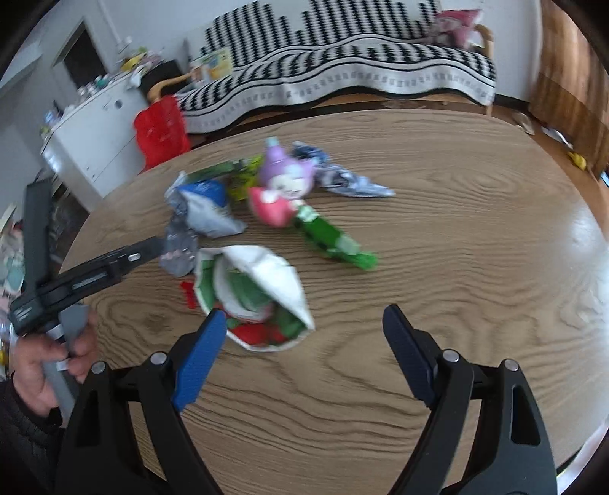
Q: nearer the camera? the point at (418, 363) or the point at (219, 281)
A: The point at (418, 363) is the nearer one.
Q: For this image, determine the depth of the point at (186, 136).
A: The depth is 96.0 cm.
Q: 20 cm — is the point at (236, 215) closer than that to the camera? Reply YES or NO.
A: NO
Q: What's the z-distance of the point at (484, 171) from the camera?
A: Around 21.2 cm.
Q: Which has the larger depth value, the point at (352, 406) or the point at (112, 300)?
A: That would be the point at (112, 300).
